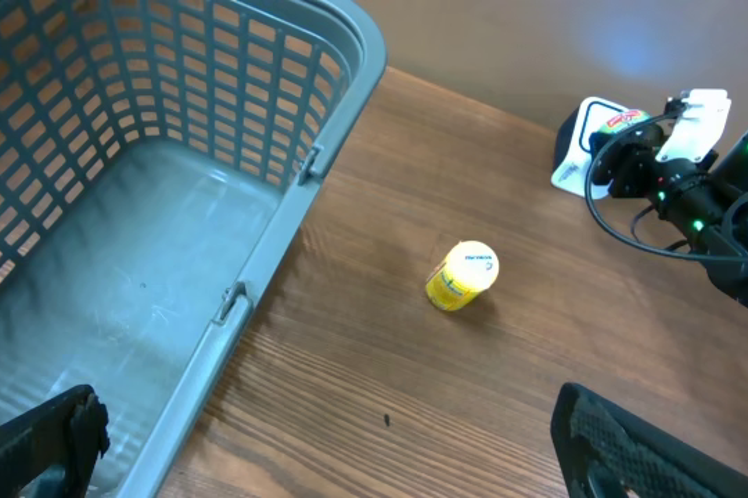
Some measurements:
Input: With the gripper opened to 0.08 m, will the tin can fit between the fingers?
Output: yes
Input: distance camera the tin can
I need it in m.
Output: Roughly 0.486 m.
